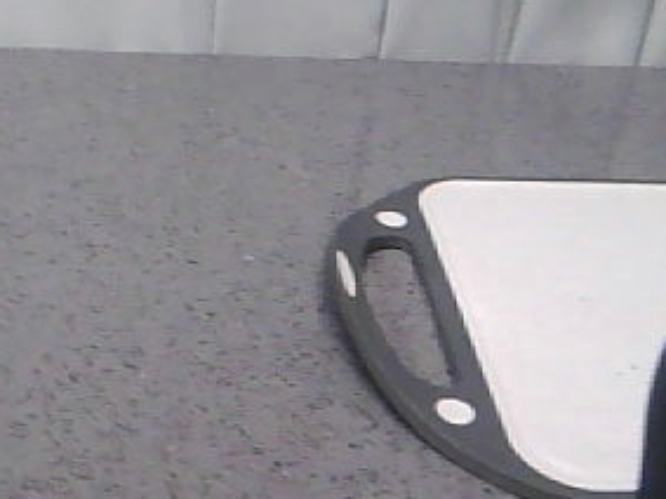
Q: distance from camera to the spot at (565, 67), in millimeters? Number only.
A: 806
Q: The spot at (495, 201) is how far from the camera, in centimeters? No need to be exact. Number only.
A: 61
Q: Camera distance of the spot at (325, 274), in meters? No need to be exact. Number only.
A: 0.55
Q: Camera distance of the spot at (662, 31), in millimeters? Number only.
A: 814
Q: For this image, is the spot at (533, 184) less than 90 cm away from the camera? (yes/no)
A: yes
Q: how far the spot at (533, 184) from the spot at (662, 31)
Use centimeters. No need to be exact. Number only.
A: 24
